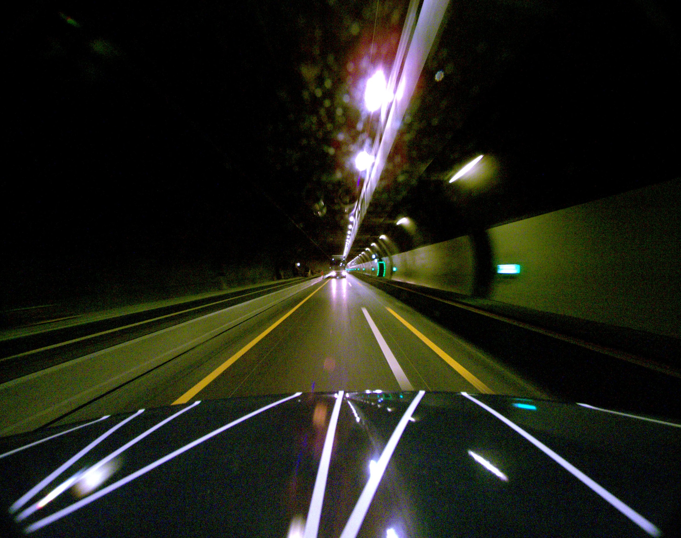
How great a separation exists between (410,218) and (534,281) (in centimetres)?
968

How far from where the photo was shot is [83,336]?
6732 millimetres

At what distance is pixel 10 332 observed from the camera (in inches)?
272

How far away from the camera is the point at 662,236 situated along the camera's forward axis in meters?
4.68

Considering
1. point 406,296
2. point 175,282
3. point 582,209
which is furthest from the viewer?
point 175,282

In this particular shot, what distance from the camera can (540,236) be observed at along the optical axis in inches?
295

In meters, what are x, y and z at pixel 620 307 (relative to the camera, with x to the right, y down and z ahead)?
(6.29, 0.80, 5.40)

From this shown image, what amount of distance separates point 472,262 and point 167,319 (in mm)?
13354

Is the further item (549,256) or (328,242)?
(328,242)

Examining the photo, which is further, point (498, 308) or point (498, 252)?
point (498, 252)

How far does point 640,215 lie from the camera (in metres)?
4.95

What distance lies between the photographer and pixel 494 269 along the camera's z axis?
9.97m

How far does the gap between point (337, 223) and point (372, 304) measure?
24.3 meters

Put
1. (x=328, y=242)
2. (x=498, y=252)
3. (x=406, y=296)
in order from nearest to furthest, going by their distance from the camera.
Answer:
(x=498, y=252)
(x=406, y=296)
(x=328, y=242)

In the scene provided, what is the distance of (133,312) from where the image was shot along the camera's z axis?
10.2m

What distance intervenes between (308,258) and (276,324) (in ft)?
194

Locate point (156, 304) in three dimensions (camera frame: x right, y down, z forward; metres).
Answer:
(-9.56, 1.71, 12.31)

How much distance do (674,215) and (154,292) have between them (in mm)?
18799

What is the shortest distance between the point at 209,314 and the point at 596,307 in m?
12.2

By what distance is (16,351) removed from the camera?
5.60 meters

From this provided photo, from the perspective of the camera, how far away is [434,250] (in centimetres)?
1616

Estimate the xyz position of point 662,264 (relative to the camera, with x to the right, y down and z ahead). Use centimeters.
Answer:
(633, -15, 472)

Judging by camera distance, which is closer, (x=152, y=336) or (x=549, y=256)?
(x=152, y=336)
